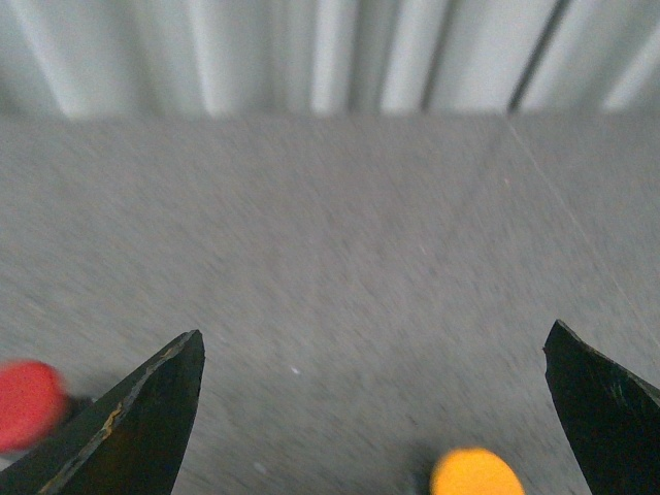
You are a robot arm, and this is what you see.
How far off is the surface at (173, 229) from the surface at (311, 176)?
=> about 13.5 cm
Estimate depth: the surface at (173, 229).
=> about 33.3 cm
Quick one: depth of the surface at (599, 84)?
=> about 48.9 cm
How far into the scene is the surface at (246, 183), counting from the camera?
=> about 37.8 cm
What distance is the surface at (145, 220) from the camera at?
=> about 33.8 cm
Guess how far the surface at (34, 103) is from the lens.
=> about 41.8 cm
